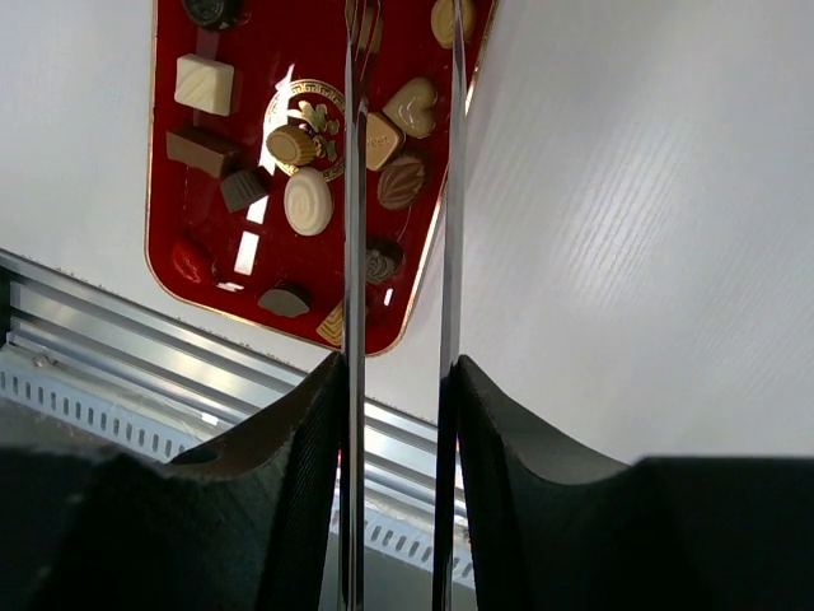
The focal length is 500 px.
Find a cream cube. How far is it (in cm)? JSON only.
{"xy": [201, 79], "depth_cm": 26.0}
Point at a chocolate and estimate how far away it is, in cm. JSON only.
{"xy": [193, 147], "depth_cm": 27.0}
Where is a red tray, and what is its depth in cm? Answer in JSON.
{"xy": [284, 38], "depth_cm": 25.9}
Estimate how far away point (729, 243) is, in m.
0.26
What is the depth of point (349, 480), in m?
0.12
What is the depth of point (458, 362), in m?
0.14
